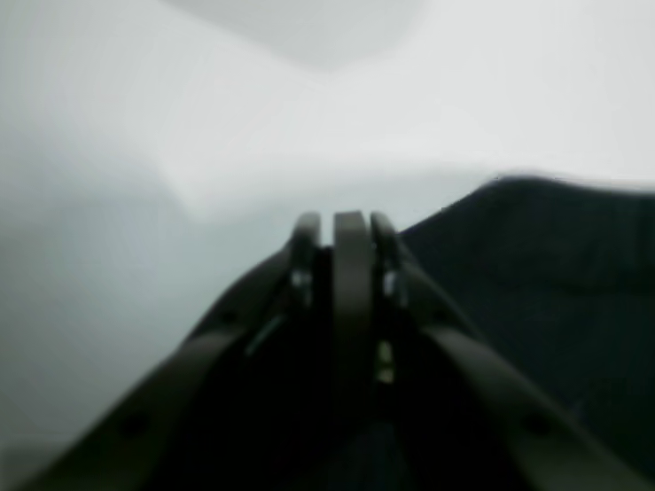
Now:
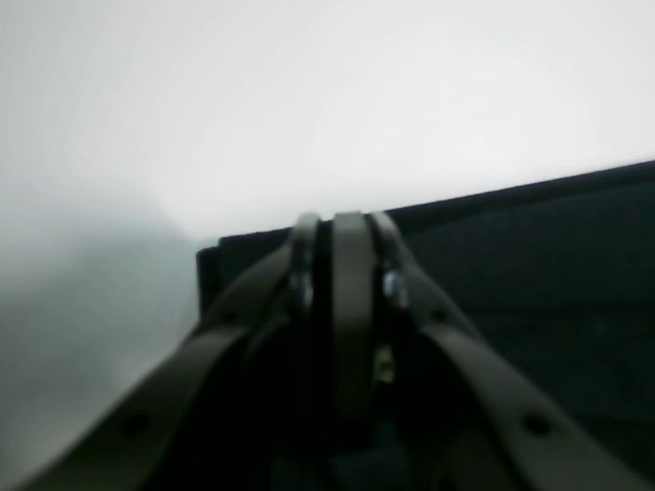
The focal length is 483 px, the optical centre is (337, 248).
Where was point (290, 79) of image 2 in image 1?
hidden
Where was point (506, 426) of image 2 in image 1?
on the gripper
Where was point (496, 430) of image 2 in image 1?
on the gripper
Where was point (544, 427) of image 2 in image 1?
on the gripper
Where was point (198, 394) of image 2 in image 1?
on the gripper
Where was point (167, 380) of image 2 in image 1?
on the gripper
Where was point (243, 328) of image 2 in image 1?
on the gripper
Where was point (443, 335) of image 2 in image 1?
on the gripper
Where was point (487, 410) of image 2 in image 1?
on the gripper
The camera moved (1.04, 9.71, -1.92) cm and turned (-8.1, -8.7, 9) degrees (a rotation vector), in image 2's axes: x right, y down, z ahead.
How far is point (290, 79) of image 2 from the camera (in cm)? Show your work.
Match in image 1: hidden, so can't triangulate
Depth ≈ 20.6 cm
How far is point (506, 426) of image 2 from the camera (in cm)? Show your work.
Match in image 1: it moves with the camera, so can't triangulate
Depth ≈ 6.1 cm
